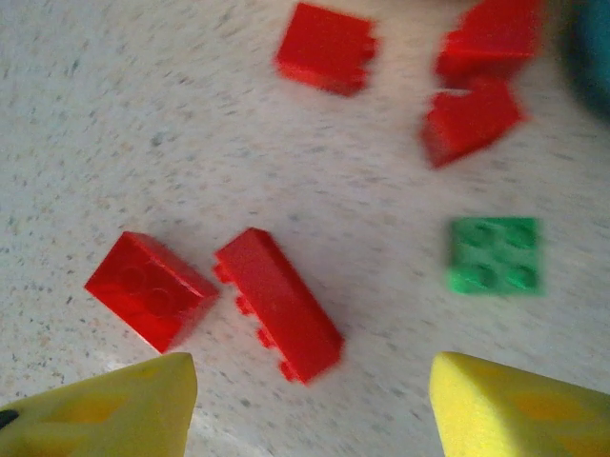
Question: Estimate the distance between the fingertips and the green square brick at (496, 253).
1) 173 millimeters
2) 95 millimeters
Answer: 2) 95 millimeters

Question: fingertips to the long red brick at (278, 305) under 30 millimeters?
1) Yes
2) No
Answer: 2) No

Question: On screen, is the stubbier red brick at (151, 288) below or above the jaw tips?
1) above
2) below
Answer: 1) above

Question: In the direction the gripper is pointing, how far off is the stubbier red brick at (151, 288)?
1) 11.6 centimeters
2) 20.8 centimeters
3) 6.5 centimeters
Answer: 3) 6.5 centimeters

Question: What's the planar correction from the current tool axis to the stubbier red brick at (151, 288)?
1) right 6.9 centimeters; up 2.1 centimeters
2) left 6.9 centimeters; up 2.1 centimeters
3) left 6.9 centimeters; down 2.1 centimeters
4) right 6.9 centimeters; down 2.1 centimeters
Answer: 3) left 6.9 centimeters; down 2.1 centimeters

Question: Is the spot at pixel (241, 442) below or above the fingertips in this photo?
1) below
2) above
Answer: 1) below

